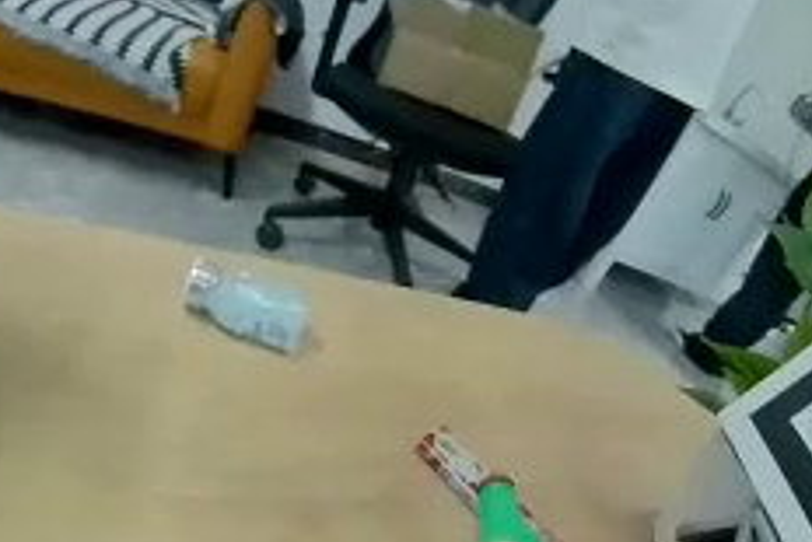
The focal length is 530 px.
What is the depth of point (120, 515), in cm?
21.3
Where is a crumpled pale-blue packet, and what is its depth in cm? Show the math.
Position in the image: (246, 305)
Edge pixels: (182, 290), (307, 326)
Size in pixels = sqrt((307 - 182)^2 + (326 - 290)^2) = 130 px
True size: about 8.4 cm
Depth = focal length * true size / size in pixels = 530 * 8.4 / 130 = 34.2 cm
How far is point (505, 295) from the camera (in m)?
1.15
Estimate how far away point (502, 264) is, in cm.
111.5
